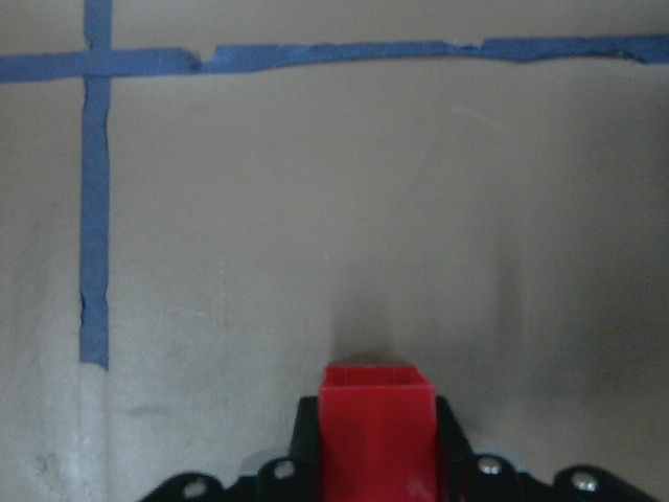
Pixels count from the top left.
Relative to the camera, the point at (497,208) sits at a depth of 0.161 m.
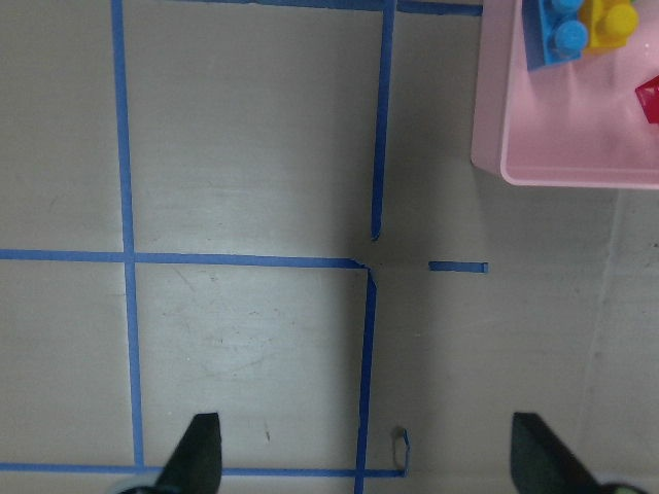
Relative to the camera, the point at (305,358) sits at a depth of 0.497 m.
